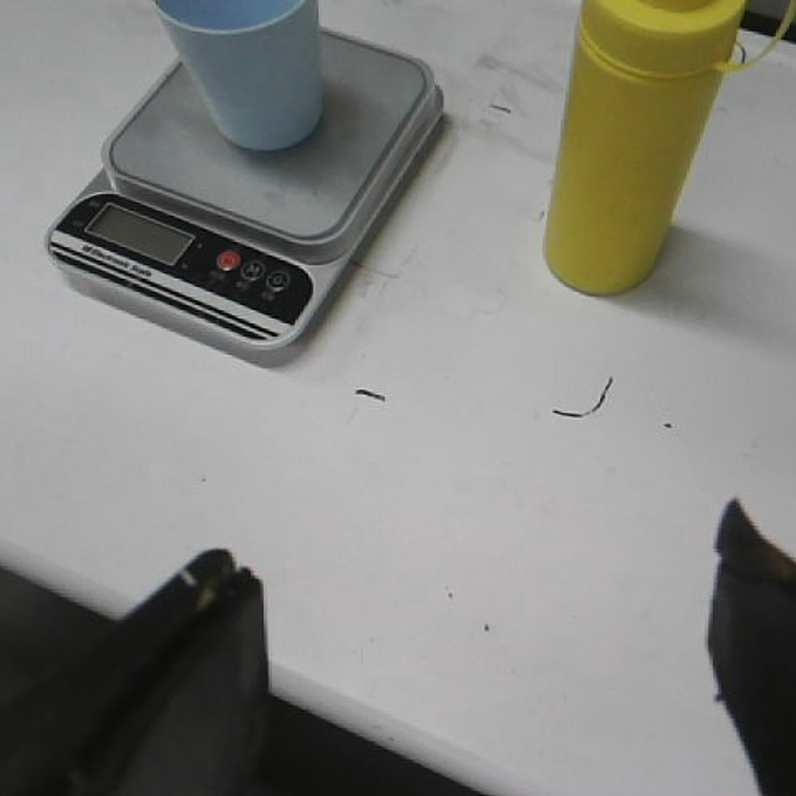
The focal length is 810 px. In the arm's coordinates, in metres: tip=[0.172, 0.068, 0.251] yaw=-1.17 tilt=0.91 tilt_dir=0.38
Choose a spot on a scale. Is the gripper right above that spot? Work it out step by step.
Scale: at (208, 236)
Where the gripper would land: (470, 784)
Gap right in the picture ≈ -0.133 m
Gap up in the picture ≈ 0.253 m
Picture right, in the arm's axes = (cos(yaw), sin(yaw)) = (cos(-1.17), sin(-1.17)) = (0.390, -0.921)
Picture up, in the arm's axes = (-sin(yaw), cos(yaw)) = (0.921, 0.390)
Move = gap right * picture right + gap up * picture up = -0.133 * (0.390, -0.921) + 0.253 * (0.921, 0.390) = (0.181, 0.221) m
New position = tip + move = (0.172, 0.068) + (0.181, 0.221) = (0.353, 0.289) m
Distance to move = sqrt(0.181^2 + 0.221^2) = 0.286 m
Lined up (within 0.02 m)? 0.286 >= 0.02, so no
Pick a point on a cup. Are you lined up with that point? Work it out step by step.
Cup: at (247, 50)
Where the gripper would land: (470, 784)
Gap right in the picture ≈ -0.095 m
Gap up in the picture ≈ 0.280 m
Picture right, in the arm's axes = (cos(yaw), sin(yaw)) = (cos(-1.17), sin(-1.17)) = (0.390, -0.921)
Picture up, in the arm's axes = (-sin(yaw), cos(yaw)) = (0.921, 0.390)
Move = gap right * picture right + gap up * picture up = -0.095 * (0.390, -0.921) + 0.280 * (0.921, 0.390) = (0.221, 0.197) m
New position = tip + move = (0.172, 0.068) + (0.221, 0.197) = (0.393, 0.265) m
Distance to move = sqrt(0.221^2 + 0.197^2) = 0.296 m
Lined up (within 0.02 m)? 0.296 >= 0.02, so no
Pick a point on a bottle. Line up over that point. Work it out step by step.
Bottle: at (649, 65)
Where the gripper would land: (470, 784)
Gap right in the picture ≈ 0.069 m
Gap up in the picture ≈ 0.226 m
Picture right, in the arm's axes = (cos(yaw), sin(yaw)) = (cos(-1.17), sin(-1.17)) = (0.390, -0.921)
Picture up, in the arm's axes = (-sin(yaw), cos(yaw)) = (0.921, 0.390)
Move = gap right * picture right + gap up * picture up = 0.069 * (0.390, -0.921) + 0.226 * (0.921, 0.390) = (0.235, 0.025) m
New position = tip + move = (0.172, 0.068) + (0.235, 0.025) = (0.407, 0.093) m
Distance to move = sqrt(0.235^2 + 0.025^2) = 0.236 m
Lined up before the move (within 0.02 m)? 0.236 >= 0.02, so no
